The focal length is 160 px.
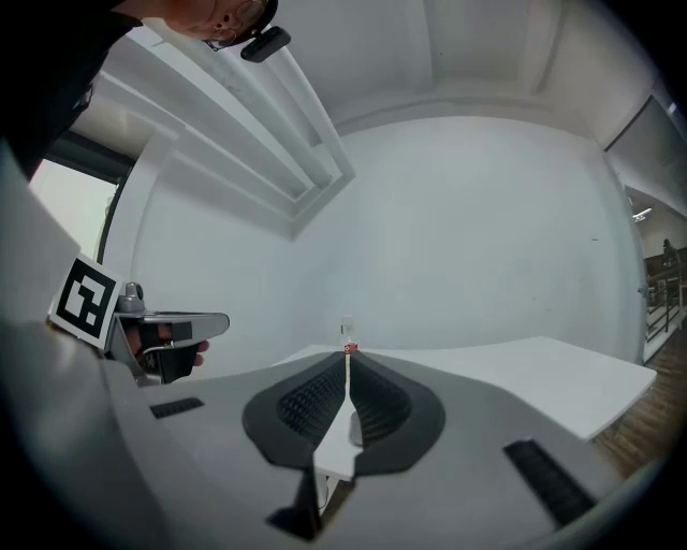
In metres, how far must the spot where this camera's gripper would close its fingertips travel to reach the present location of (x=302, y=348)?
1.113

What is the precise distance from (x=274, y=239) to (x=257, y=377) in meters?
1.098

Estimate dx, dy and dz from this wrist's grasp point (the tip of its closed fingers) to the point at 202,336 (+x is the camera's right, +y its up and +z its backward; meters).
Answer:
(-0.161, -0.020, -0.039)

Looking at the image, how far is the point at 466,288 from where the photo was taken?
0.737m

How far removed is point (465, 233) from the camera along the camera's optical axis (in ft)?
2.502

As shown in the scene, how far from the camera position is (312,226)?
113.2cm

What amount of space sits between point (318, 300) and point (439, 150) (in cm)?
130.8

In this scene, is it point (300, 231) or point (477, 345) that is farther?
point (300, 231)

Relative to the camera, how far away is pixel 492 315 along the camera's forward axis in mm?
667

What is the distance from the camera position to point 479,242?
73.0 cm

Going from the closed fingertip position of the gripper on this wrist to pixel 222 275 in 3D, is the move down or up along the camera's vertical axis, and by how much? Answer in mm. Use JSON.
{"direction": "up", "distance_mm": 49}

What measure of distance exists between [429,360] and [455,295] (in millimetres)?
393

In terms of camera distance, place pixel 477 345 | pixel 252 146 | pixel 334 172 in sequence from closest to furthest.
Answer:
pixel 477 345 → pixel 252 146 → pixel 334 172

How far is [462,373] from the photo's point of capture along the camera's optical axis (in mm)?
405

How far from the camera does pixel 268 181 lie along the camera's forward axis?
3.226 ft

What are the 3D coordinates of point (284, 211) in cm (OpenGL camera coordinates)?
(-46.1, 47.9, -113.4)

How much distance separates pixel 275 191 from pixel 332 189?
1.360 feet

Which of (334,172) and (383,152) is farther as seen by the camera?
(334,172)

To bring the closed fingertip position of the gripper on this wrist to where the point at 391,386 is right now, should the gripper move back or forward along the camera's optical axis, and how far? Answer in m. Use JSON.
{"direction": "back", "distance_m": 0.041}

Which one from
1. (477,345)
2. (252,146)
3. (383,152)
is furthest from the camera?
(383,152)

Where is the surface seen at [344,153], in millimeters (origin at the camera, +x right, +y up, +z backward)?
(-13, 745, -859)

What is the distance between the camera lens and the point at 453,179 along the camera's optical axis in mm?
805

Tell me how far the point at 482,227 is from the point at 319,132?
1038 millimetres

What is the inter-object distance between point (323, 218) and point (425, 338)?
0.996 metres

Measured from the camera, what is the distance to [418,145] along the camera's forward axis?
2.972ft

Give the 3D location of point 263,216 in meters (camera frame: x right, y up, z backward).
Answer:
(-0.533, 0.376, -0.949)
